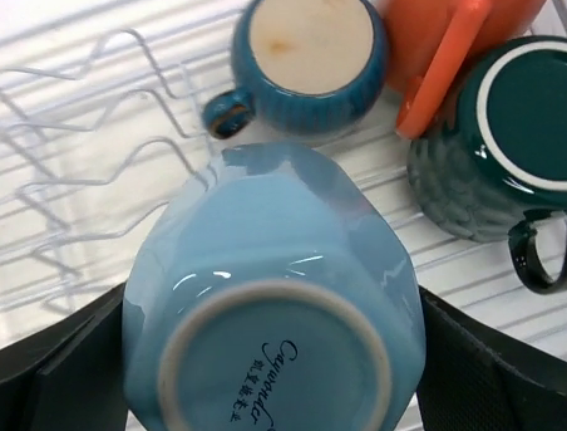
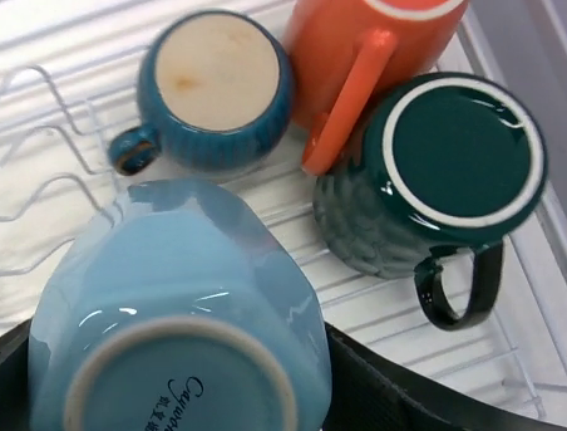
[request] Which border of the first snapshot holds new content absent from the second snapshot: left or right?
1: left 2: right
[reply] 1: left
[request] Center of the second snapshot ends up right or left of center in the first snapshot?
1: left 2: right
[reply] 2: right
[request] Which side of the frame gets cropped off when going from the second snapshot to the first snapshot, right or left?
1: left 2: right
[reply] 2: right
